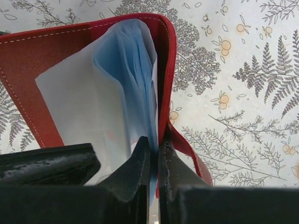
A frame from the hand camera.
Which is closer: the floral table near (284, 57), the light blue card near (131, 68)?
Between the floral table near (284, 57) and the light blue card near (131, 68), the one closer to the camera is the light blue card.

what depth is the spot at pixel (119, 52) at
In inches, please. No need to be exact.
The camera is separated from the spot at pixel (119, 52) by 5 inches.

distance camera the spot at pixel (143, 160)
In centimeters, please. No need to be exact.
Looking through the camera, the spot at pixel (143, 160) is about 10 centimeters away.

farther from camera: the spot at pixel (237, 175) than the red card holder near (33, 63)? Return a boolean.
True

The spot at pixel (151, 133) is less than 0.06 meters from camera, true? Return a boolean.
False

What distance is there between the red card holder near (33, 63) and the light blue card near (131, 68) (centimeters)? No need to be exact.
Measured point to point, the red card holder near (33, 63) and the light blue card near (131, 68) are 6 centimeters apart.

